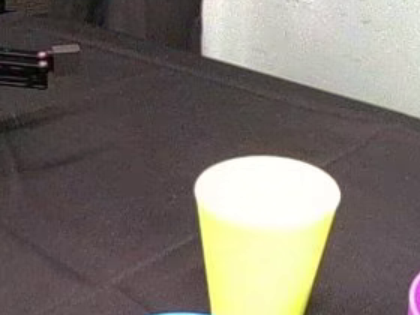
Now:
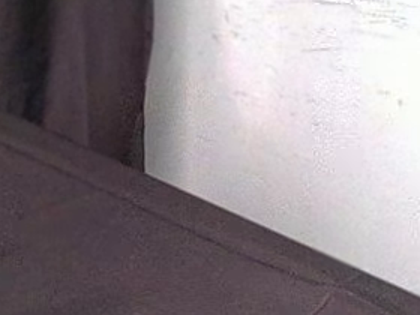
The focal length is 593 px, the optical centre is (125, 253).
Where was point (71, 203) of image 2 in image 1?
[140, 76]
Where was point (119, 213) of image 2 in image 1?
[184, 82]
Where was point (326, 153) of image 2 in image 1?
[374, 50]
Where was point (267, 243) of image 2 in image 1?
[321, 98]
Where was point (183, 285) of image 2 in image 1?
[246, 125]
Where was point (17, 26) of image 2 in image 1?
out of view
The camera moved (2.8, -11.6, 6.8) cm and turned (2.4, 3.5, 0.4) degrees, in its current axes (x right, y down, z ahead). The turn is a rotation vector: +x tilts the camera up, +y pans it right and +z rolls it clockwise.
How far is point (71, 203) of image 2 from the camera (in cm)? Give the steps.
Match in image 1: (140, 76)
Lens distortion: small
With the camera's turn undone = (140, 76) rotated by (-2.4, -3.5, -0.4) degrees = (103, 103)
Shift in y = 103 - 203 = -100 px
Pixels from centre = 103 - 253 = -150 px
Depth = (focal length × move down - pixels from centre × move ahead) / shift = (593 × (-11.6) - (-150) × 6.8) / (-100) = (-6878.8 - (-1020)) / (-100) = -5858.8 / (-100) = 58.6 cm
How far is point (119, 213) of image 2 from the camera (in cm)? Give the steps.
Match in image 1: (184, 82)
Lens distortion: small
With the camera's turn undone = (184, 82) rotated by (-2.4, -3.5, -0.4) degrees = (146, 109)
Shift in y = 109 - 213 = -104 px
Pixels from centre = 109 - 253 = -144 px
Depth = (focal length × move down - pixels from centre × move ahead) / shift = (593 × (-11.6) - (-144) × 6.8) / (-104) = (-6878.8 - (-979.2)) / (-104) = -5899.6 / (-104) = 56.7 cm
